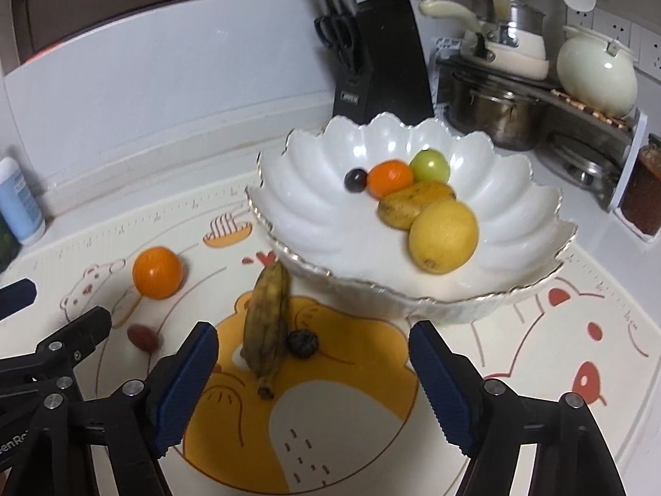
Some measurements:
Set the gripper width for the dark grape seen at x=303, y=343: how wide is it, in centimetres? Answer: Somewhere near 2.1 centimetres.
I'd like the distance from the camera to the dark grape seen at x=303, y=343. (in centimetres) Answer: Its depth is about 19.2 centimetres.
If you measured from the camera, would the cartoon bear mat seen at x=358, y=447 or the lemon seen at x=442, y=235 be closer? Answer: That would be the cartoon bear mat.
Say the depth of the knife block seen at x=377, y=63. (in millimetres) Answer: I'd estimate 363 millimetres.
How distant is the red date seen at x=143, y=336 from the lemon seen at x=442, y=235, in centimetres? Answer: About 23.1 centimetres, straight-line.
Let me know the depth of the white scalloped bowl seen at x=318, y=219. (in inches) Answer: About 11.5 inches.
